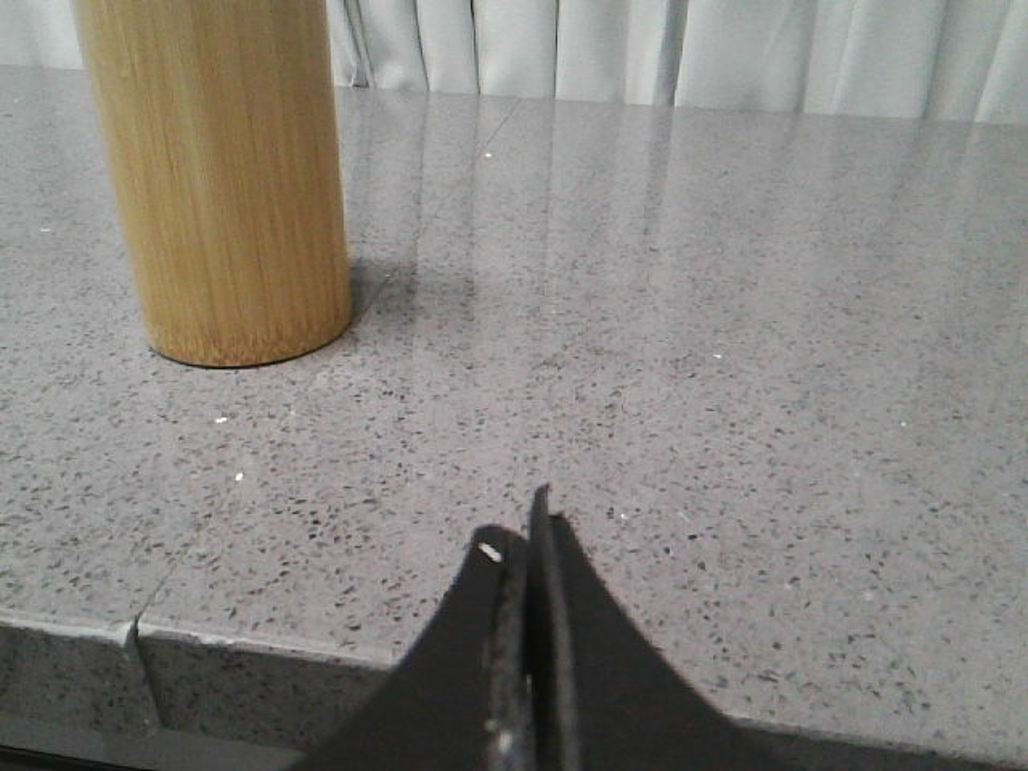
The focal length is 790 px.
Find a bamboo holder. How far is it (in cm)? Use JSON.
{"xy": [217, 179], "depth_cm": 26.1}
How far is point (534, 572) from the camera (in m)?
0.10
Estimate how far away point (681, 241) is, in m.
0.42
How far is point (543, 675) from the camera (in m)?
0.09
